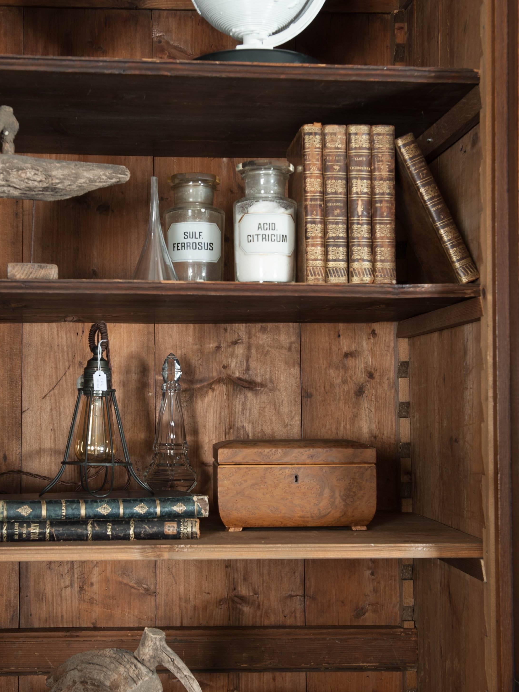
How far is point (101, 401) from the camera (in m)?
1.32
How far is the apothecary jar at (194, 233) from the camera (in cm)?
128.5
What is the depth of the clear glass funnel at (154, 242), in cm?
129.6
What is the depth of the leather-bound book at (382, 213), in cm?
119.4
